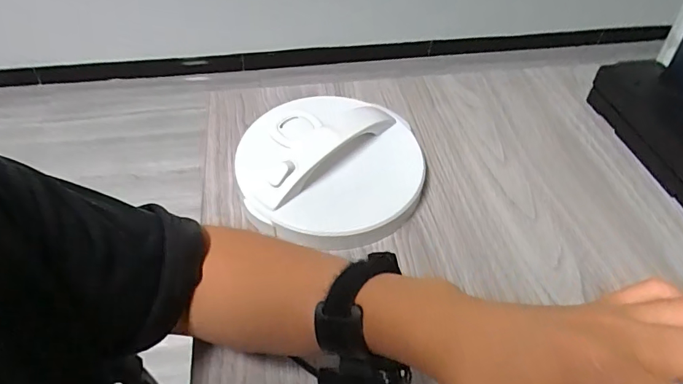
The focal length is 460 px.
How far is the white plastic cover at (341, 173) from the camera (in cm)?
48.1
